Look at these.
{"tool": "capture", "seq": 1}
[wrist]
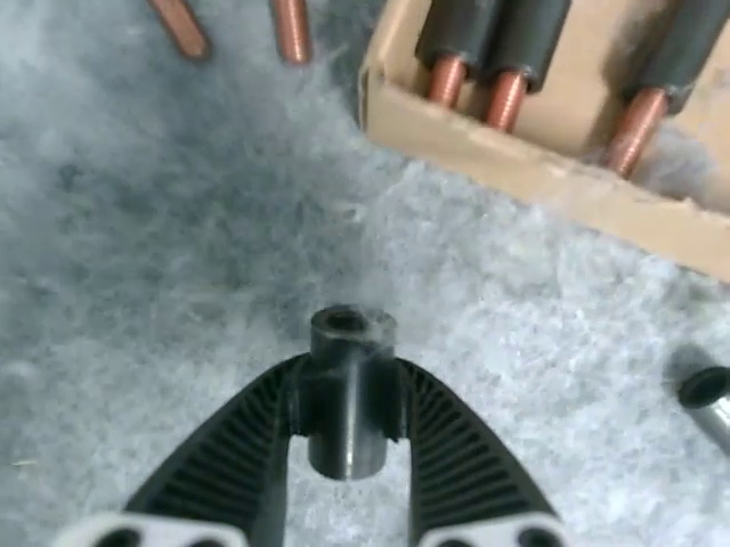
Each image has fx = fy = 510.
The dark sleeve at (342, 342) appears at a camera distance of 10.5 cm.
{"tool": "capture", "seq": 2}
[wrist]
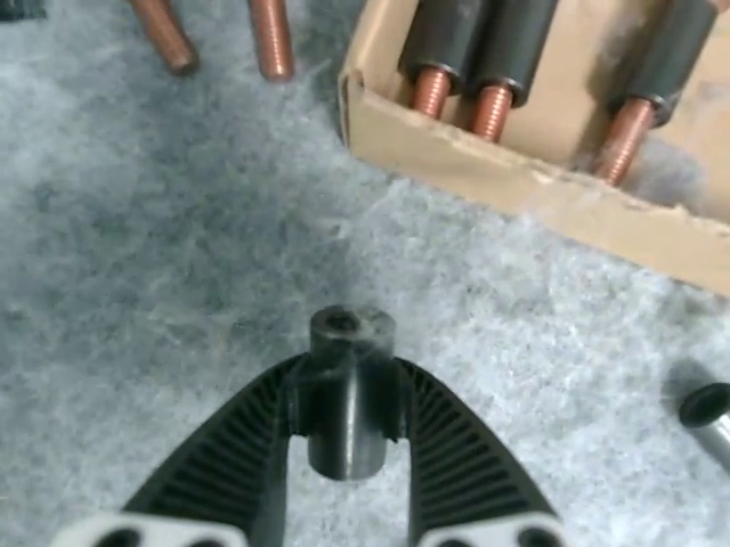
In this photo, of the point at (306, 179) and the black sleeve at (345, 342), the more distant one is the point at (306, 179).
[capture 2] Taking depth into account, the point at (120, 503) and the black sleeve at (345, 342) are 8.5 cm apart.
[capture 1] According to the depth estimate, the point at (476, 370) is 15.5 cm from the camera.
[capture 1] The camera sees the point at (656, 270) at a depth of 16.1 cm.
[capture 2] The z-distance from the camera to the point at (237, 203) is 15.0 cm.
